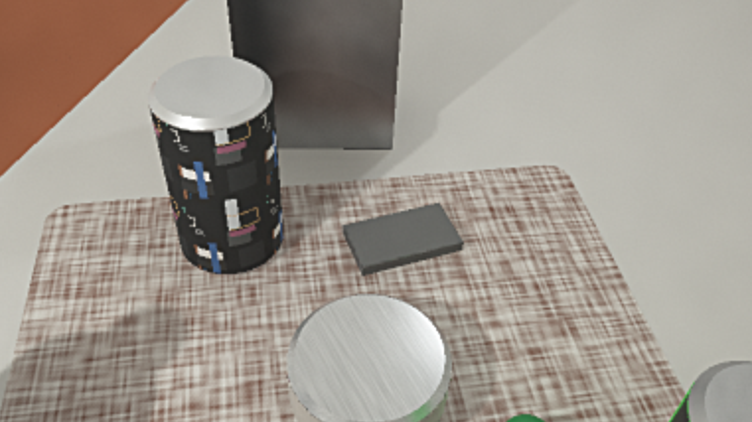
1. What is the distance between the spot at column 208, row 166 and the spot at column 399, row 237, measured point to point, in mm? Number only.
140
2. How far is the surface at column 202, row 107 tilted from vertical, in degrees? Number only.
90
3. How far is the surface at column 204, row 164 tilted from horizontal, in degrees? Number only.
90
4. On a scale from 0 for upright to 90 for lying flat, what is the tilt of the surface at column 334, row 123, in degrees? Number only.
0
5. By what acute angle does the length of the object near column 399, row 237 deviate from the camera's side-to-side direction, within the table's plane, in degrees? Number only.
20
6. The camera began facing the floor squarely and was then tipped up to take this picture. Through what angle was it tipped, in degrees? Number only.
45
